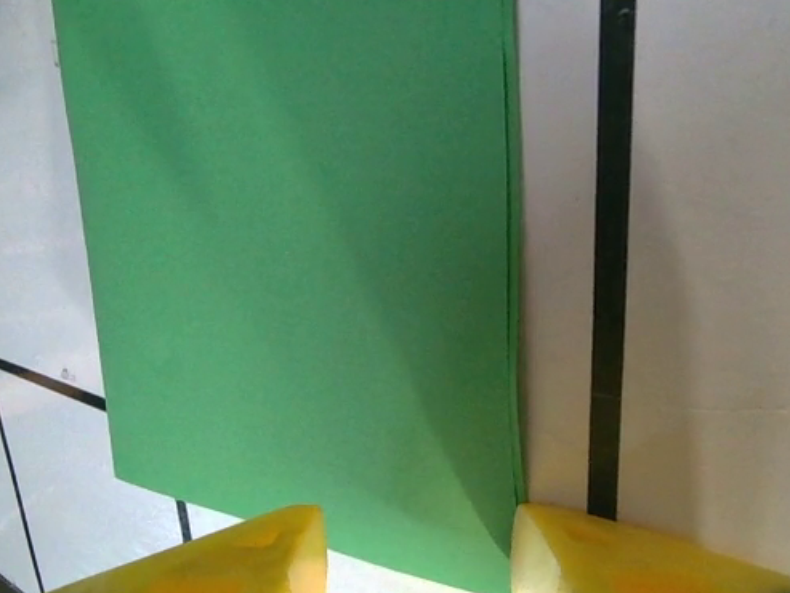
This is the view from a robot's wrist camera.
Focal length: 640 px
What is the two-direction offset between the gripper axis and the green sheet at (290, 80)?
Options: left: 20 millimeters, down: 60 millimeters | left: 20 millimeters, up: 60 millimeters
left: 20 millimeters, up: 60 millimeters
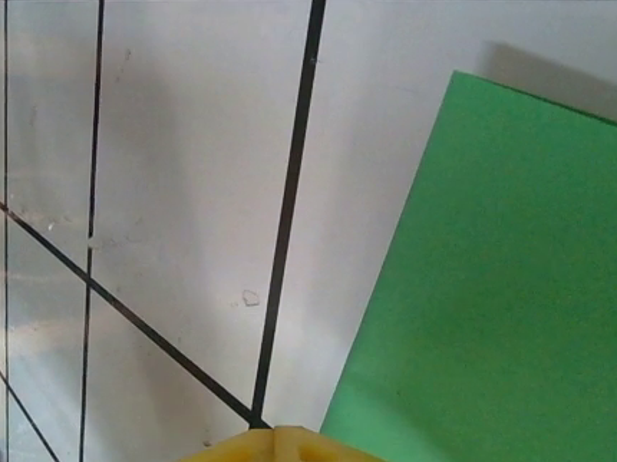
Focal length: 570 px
What is the two-direction offset between the gripper axis and the green sheet at (534, 365)?
Options: left: 39 millimeters, up: 19 millimeters | right: 39 millimeters, up: 19 millimeters
right: 39 millimeters, up: 19 millimeters
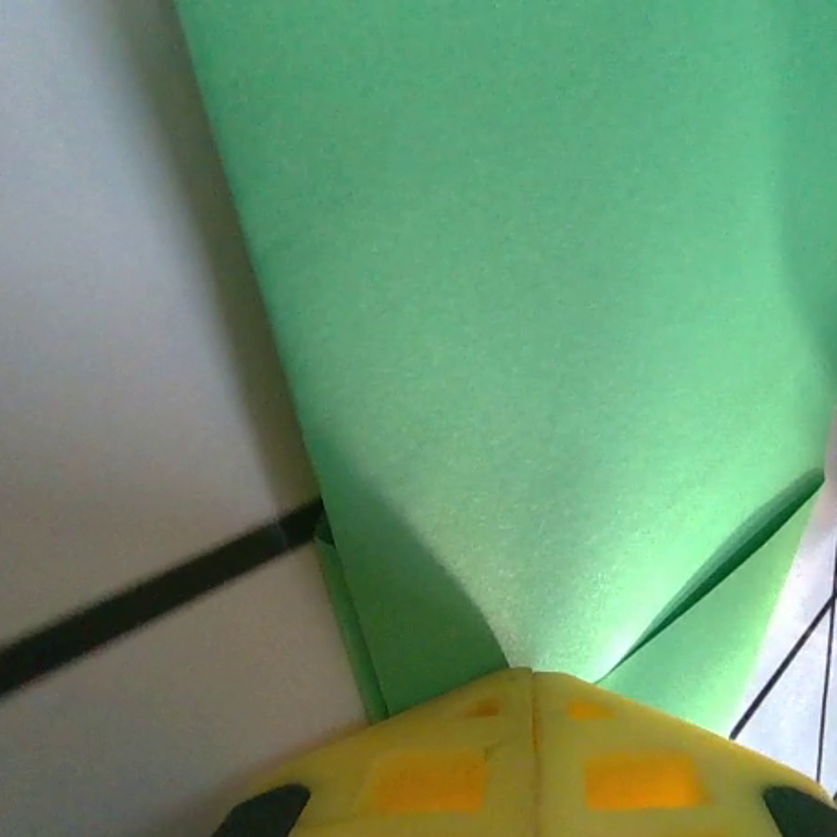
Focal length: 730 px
What is the two-direction offset between the gripper axis and the green paper at (560, 234)?
Options: right: 4 millimeters, down: 57 millimeters | right: 4 millimeters, up: 57 millimeters
right: 4 millimeters, up: 57 millimeters
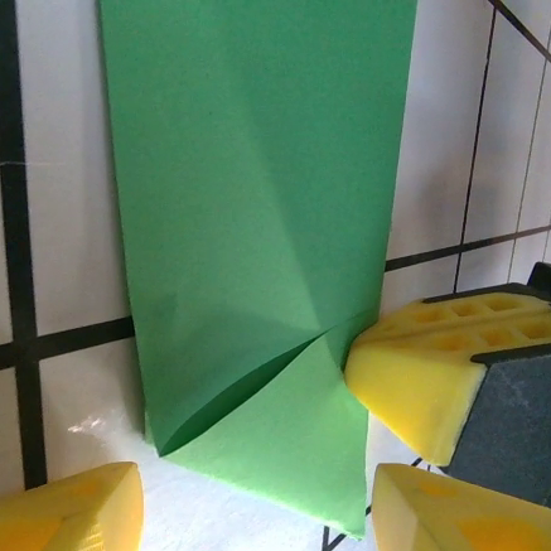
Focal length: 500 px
What is the two-direction offset between the gripper axis and the green sheet at (256, 110)?
Options: right: 0 millimeters, up: 63 millimeters | right: 0 millimeters, down: 63 millimeters
right: 0 millimeters, up: 63 millimeters
